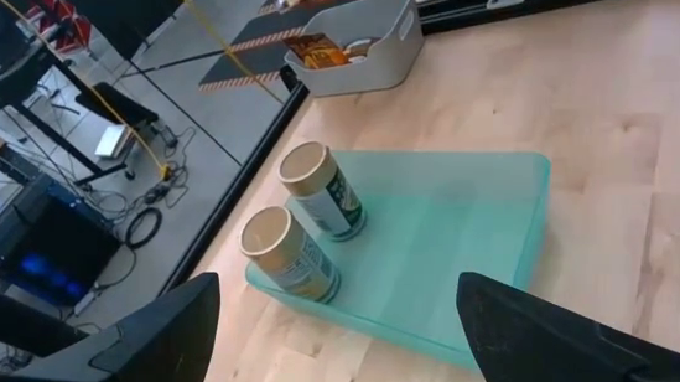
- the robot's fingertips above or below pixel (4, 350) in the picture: above
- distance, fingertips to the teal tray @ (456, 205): 354 mm
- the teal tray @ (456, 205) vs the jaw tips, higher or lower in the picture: higher
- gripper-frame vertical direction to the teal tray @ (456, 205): down
